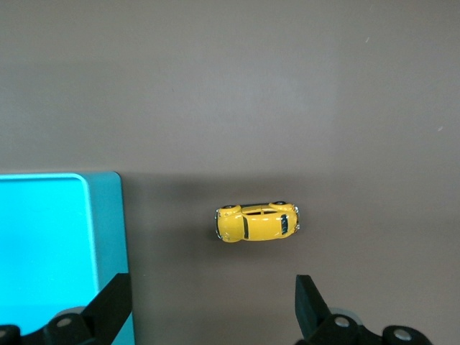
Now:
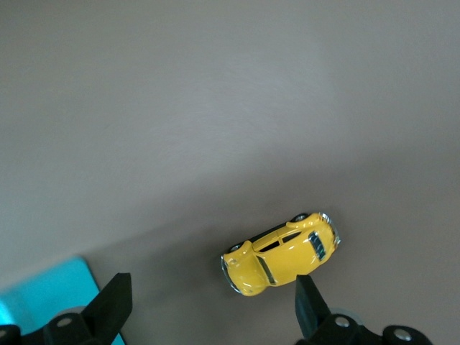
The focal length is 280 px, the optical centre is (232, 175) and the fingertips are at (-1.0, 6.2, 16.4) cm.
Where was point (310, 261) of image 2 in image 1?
[275, 233]
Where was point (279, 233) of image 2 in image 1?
[262, 208]
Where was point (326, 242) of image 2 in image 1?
[290, 225]
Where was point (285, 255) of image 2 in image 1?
[261, 222]
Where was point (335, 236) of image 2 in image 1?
[297, 224]
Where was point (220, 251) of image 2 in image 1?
[217, 205]
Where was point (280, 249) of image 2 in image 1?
[259, 217]
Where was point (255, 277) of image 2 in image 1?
[235, 230]
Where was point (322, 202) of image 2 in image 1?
[297, 198]
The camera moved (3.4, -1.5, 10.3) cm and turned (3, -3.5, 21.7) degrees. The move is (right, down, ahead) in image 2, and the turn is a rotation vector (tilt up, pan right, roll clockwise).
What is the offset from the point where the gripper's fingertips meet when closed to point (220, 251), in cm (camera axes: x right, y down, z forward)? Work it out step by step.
Same point in image 1: (217, 205)
Lens distortion: small
With the camera's turn undone = (217, 205) rotated by (-3, 3.5, -21.7) degrees = (249, 220)
Shift in y = 220 - 251 = -31 px
Pixels from centre = 220 - 175 = 45 px
Depth = (focal length · move down - pixels from centre · move ahead) / shift = (280 · (-1.5) - 45 · 10.3) / (-31) = (-420 - 463.5) / (-31) = -883.5 / (-31) = 28.5 cm
Right of the camera = (x - centre x) · depth / focal length = (220 - 232) · 28.5 / 280 = -1.2 cm
Down from the camera = (y - centre y) · depth / focal length = (251 - 175) · 28.5 / 280 = 7.7 cm
From the fingertips = (right, down, depth) - fingertips = (-1.2, 7.7, 28.5) - (-1.0, 6.2, 16.4) = (-0.2, 1.5, 12.1) cm
Would the fingertips close on that exact spot? no
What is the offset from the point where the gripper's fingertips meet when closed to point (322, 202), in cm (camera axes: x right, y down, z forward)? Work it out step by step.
Same point in image 1: (297, 198)
Lens distortion: small
With the camera's turn undone = (297, 198) rotated by (-3, 3.5, -21.7) degrees = (322, 183)
Shift in y = 183 - 202 = -19 px
Pixels from centre = 183 - 175 = 8 px
Depth = (focal length · move down - pixels from centre · move ahead) / shift = (280 · (-1.5) - 8 · 10.3) / (-19) = (-420 - 82.4) / (-19) = -502.4 / (-19) = 26.4 cm
Right of the camera = (x - centre x) · depth / focal length = (322 - 232) · 26.4 / 280 = 8.5 cm
Down from the camera = (y - centre y) · depth / focal length = (202 - 175) · 26.4 / 280 = 2.5 cm
From the fingertips = (right, down, depth) - fingertips = (8.5, 2.5, 26.4) - (-1.0, 6.2, 16.4) = (9.5, -3.7, 10.0) cm
Would the fingertips close on that exact spot? no
